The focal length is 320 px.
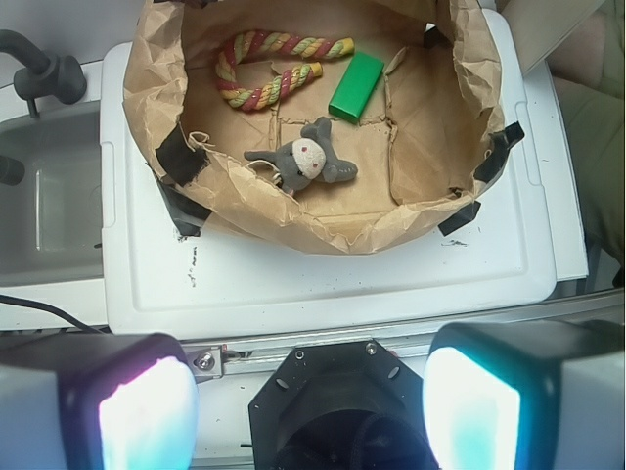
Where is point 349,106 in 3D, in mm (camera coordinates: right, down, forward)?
(46, -118, 284)

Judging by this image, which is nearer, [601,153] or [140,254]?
[140,254]

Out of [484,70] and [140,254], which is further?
[140,254]

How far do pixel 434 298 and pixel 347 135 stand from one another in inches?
6.51

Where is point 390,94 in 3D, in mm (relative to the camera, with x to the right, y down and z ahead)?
(84, -131, 287)

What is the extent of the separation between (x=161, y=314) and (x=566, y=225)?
1.251 feet

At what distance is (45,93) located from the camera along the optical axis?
296 millimetres

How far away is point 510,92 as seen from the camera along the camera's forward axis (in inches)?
11.65

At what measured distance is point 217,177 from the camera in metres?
0.18

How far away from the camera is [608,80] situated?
1.404 feet

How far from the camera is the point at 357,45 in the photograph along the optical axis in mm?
297

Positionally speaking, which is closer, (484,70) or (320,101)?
(484,70)

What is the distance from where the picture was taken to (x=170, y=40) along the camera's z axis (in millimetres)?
199

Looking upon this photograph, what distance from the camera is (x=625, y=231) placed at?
373 millimetres

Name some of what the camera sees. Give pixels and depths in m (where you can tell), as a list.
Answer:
- crumpled brown paper bag [334,230]
- red-yellow-green rope [280,88]
- white lid [323,294]: 0.282 m
- green flat block [356,86]: 0.285 m
- sink [45,206]: 0.324 m
- gray animal [305,162]: 0.251 m

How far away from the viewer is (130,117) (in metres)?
0.20

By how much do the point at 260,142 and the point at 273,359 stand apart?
0.634ft

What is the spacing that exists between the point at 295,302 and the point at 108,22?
31.4 centimetres
